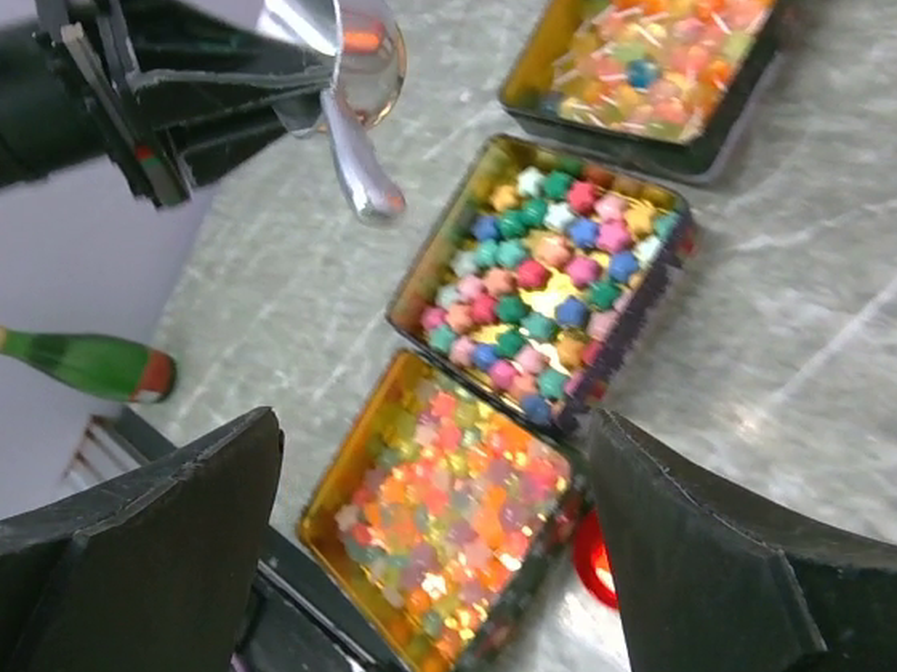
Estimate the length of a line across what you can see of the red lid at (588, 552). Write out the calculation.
Actual size ≈ 4.8 cm
Edge pixels: (581, 522), (601, 601)
Apparent size = √((601 - 581)² + (601 - 522)²) = 81 px
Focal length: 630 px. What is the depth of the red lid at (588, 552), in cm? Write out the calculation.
Depth = focal length × actual size / apparent size = 630 × 4.8 / 81 = 37.3 cm
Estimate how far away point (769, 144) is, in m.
0.415
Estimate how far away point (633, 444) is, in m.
0.118
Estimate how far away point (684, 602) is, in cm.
8.8
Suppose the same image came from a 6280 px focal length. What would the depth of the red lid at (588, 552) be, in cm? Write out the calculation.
Depth = focal length × actual size / apparent size = 6280 × 4.8 / 81 = 372.1 cm
